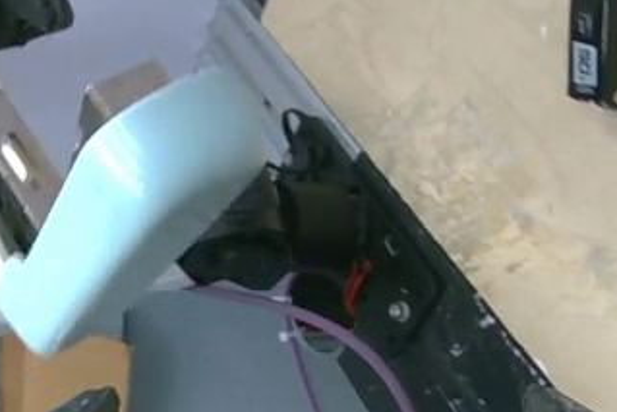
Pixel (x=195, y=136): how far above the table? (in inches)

About 12.3 inches

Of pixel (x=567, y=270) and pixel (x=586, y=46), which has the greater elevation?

Pixel (x=586, y=46)

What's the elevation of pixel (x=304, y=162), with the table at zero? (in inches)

About 0.7 inches

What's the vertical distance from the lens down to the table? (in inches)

About 14.5 inches

